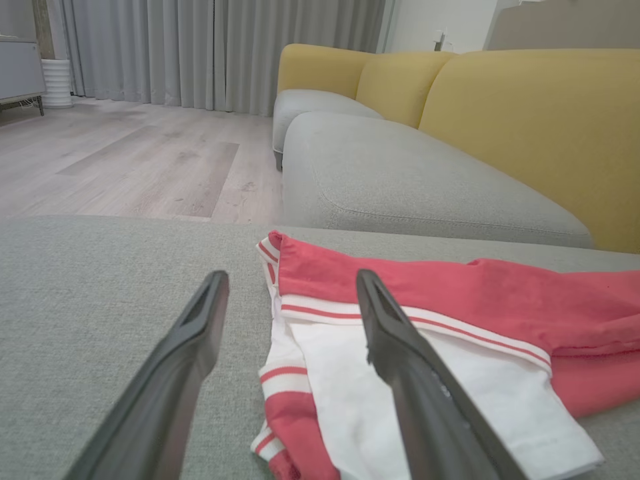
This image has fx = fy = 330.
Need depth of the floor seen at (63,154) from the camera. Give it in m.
Roughly 1.526 meters from the viewpoint.

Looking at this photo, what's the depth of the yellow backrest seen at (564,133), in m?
0.806 meters from the camera.

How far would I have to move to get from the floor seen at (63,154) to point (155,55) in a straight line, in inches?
Estimated: 78.6 inches.

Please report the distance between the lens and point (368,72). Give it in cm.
Around 236.1 centimeters.

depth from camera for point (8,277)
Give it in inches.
It's 8.7 inches away.

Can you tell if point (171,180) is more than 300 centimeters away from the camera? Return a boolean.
false

